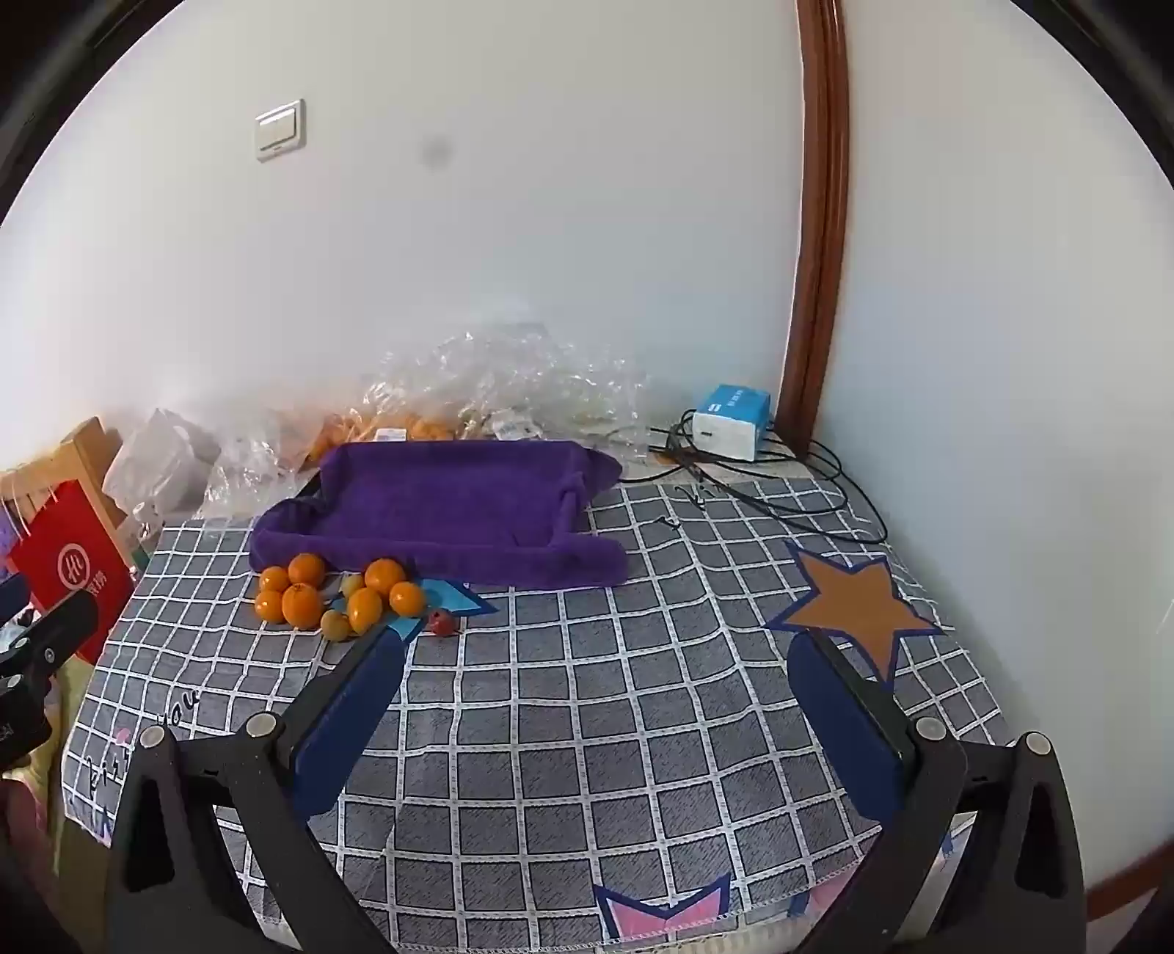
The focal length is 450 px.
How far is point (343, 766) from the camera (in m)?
0.070
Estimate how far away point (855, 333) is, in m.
0.547
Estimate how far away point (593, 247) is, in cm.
57.0
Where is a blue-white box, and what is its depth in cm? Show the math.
Position in the image: (731, 419)
Opposite edges: (696, 411), (765, 429)
Apparent size = √((765 − 696)² + (429 − 411)²) = 71 px
True size ≈ 9.6 cm
Distance = focal length × true size / apparent size = 450 × 9.6 / 71 = 60.8 cm
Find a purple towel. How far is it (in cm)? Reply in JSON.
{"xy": [470, 511], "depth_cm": 48.5}
